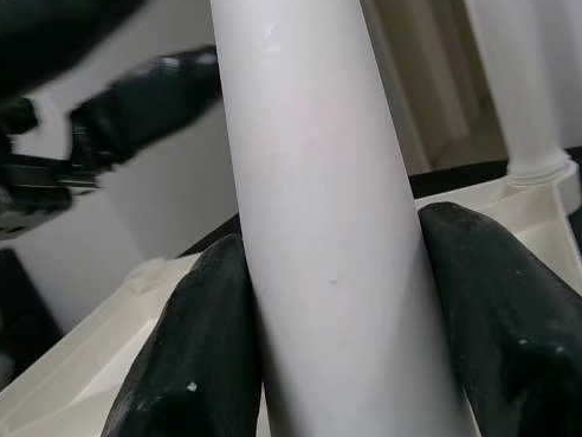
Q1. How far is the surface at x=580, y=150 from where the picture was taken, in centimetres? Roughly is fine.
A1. 46

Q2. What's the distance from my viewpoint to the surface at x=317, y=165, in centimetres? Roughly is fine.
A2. 8

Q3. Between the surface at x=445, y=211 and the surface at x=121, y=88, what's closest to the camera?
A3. surface at x=445, y=211

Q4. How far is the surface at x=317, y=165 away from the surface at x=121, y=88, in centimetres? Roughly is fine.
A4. 11

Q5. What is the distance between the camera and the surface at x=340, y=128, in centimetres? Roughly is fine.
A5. 8

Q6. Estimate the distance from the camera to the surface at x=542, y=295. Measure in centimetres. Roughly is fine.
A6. 6

